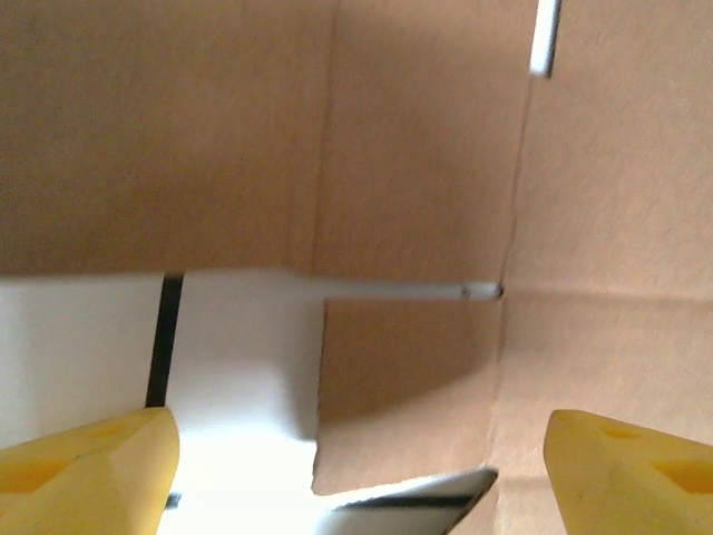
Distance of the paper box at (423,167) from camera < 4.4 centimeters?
no
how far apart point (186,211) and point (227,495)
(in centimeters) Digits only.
6.4
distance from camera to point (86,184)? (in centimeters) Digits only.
8.2
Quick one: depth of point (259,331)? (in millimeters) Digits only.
96
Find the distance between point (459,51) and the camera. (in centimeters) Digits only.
9.9
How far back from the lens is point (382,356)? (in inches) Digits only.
4.1
